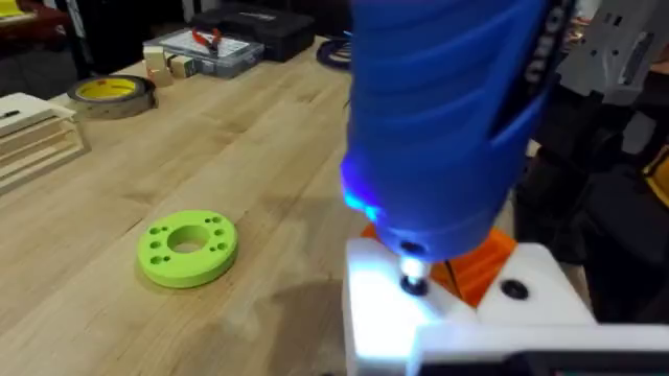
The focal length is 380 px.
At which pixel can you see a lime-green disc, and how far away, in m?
[188,249], 0.370 m

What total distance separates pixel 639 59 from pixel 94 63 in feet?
9.394

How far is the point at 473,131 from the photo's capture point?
0.093 meters

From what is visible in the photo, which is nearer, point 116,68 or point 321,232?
point 321,232

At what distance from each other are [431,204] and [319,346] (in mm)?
232

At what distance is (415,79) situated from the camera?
9.0 cm

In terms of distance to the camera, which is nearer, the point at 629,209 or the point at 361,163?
the point at 361,163

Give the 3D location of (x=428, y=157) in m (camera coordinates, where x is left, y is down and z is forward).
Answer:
(-0.025, -0.009, 0.099)

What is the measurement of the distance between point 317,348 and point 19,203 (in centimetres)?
35.7

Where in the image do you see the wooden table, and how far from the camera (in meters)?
(251, 146), 0.531 meters

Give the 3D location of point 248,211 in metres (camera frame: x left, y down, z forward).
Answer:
(0.093, 0.022, 0.424)

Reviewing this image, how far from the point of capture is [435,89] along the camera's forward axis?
90mm

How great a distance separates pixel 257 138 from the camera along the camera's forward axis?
550 millimetres

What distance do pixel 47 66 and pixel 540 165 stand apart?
3368mm

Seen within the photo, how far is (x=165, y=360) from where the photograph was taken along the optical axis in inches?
11.21

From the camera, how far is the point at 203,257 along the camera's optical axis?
34.2 centimetres

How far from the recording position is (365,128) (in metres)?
0.105

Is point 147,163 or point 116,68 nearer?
point 147,163

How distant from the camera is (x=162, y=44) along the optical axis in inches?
28.68
